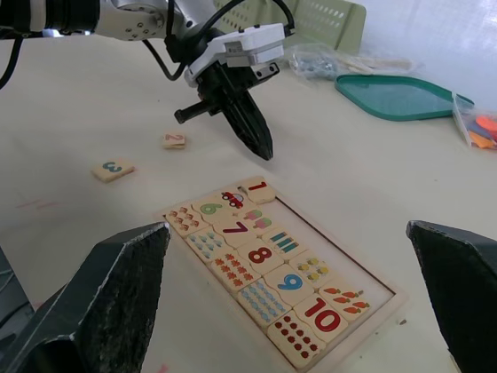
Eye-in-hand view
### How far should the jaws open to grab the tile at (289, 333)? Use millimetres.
around 35 mm

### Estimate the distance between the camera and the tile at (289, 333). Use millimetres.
around 246 mm

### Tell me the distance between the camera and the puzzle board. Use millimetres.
around 268 mm

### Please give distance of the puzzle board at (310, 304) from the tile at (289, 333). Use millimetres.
around 32 mm

